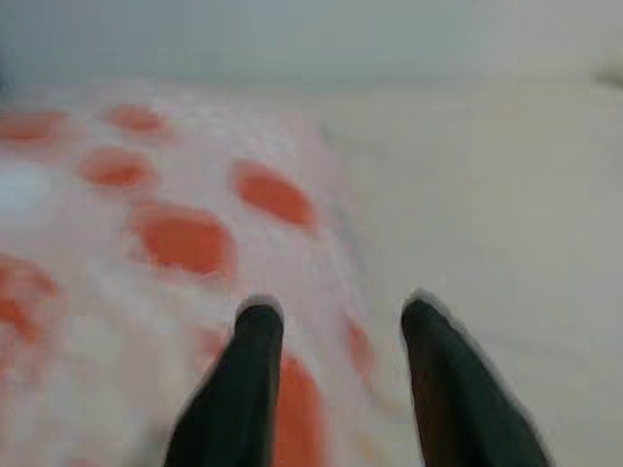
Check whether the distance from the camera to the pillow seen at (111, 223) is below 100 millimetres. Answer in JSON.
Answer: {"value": false}
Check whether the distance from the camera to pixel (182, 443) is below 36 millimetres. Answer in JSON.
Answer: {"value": false}
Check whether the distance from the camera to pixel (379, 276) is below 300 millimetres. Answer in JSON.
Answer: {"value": false}
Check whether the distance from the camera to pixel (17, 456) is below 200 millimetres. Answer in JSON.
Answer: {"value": true}
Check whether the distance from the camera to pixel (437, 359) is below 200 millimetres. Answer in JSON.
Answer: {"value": true}
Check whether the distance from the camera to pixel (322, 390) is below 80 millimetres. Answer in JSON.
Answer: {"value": false}
